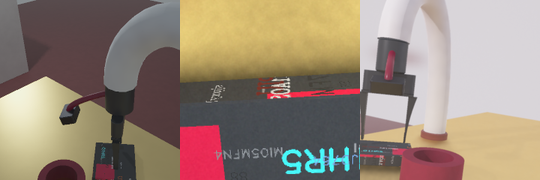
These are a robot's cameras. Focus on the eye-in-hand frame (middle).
- distance from camera to the spot at (299, 68): 162 millimetres
- the box at (280, 170) distance from viewpoint: 152 millimetres
- Euclidean distance the spot at (301, 91) to the box at (280, 170): 28 millimetres
- lens-to-spot at (266, 54) distance: 160 millimetres
